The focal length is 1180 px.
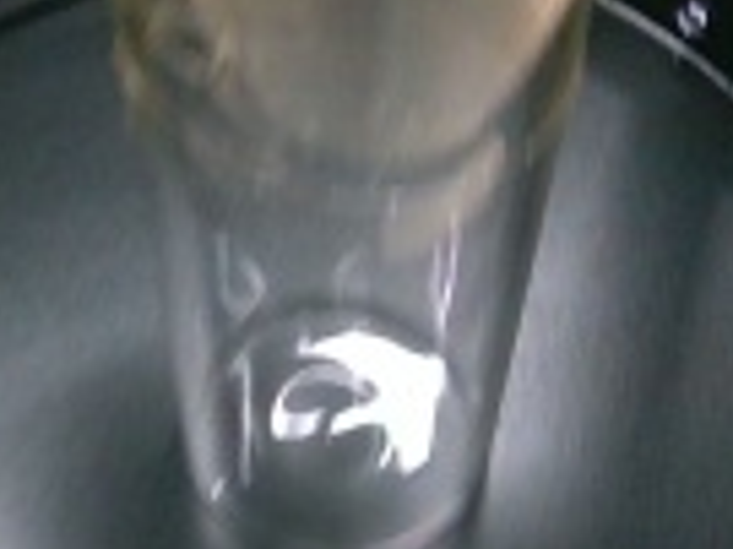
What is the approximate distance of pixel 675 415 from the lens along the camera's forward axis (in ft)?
0.785

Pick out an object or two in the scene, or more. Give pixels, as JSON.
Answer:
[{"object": "clear glass bottle", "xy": [350, 35]}]

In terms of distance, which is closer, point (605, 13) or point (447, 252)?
point (447, 252)

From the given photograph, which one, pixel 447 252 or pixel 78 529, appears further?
pixel 78 529

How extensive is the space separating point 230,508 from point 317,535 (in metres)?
0.017

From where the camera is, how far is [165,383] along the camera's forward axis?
9.44 inches

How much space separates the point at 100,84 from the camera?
29.1cm

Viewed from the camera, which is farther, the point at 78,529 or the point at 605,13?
the point at 605,13

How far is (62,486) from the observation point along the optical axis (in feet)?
0.738

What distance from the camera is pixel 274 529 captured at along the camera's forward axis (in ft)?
0.686

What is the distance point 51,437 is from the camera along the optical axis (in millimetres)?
231

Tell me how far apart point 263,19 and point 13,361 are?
5.54 inches

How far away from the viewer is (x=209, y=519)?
223 millimetres

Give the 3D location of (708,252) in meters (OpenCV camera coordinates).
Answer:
(0.072, -0.005, 0.264)

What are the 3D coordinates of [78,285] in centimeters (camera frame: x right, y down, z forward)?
(-6.3, 0.2, 25.4)

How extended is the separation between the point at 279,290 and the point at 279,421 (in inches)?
1.23

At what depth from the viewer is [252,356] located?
0.170m

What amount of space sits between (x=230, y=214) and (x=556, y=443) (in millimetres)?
109
